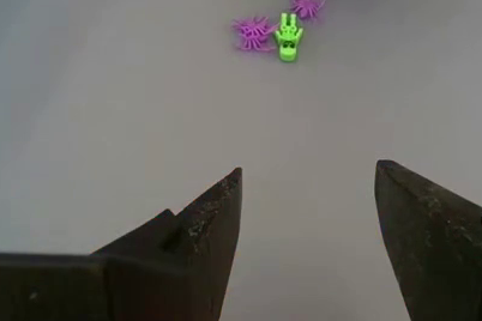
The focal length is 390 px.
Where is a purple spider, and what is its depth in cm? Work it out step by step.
Pixel: (253, 29)
Edges: (238, 34), (271, 34)
Size in the image = 271 - 238 = 33 px
Actual size ~ 2.3 cm
Distance = focal length * actual size / size in the image = 390 * 2.3 / 33 = 27.2 cm
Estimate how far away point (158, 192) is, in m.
0.226
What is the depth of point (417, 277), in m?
0.081
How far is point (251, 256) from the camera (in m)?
0.217
